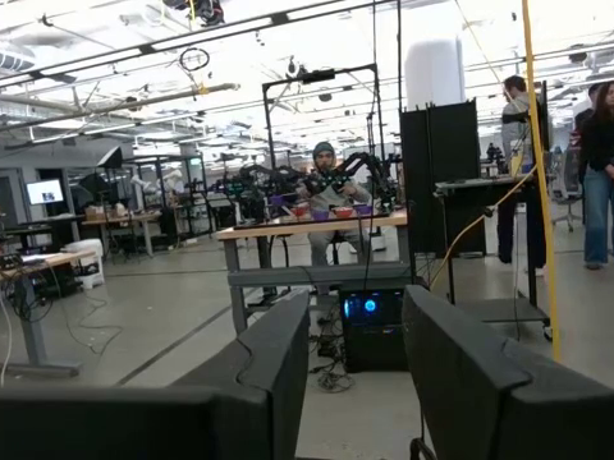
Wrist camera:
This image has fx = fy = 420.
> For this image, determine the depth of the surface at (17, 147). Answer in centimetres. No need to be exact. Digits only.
521
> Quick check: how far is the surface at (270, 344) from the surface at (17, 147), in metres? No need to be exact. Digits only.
6.37
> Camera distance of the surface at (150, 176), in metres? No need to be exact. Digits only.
5.59
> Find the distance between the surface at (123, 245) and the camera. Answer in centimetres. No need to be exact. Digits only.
571
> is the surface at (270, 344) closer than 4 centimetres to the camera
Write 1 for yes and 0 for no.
0
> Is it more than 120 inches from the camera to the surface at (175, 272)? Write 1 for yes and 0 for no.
1
